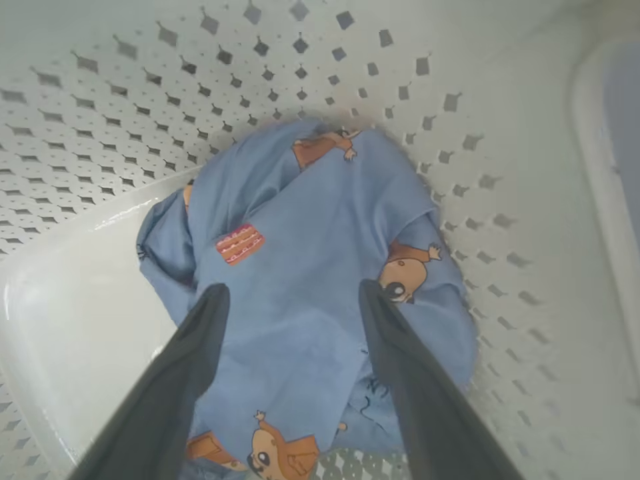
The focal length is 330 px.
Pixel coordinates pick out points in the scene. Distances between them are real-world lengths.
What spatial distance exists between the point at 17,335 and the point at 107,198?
0.359 feet

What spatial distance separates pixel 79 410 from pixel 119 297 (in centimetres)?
7.7

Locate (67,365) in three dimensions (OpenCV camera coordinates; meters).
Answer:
(-0.148, 0.074, 0.181)

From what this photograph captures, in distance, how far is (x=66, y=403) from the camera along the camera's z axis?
18.5 centimetres

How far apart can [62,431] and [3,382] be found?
4.6 centimetres

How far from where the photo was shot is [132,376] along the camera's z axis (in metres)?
0.18

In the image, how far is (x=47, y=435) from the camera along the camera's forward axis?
7.36 inches

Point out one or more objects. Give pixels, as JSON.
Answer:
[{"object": "basket", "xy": [44, 167]}]

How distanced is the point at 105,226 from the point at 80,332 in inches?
2.59

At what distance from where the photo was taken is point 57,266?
170mm

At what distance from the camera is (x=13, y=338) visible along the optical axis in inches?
7.04

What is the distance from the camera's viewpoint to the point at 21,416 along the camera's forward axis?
183 millimetres

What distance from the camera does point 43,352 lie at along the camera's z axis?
0.593 feet

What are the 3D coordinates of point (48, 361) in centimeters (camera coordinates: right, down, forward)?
(-16.1, 7.3, 18.2)

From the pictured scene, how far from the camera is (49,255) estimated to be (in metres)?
0.17
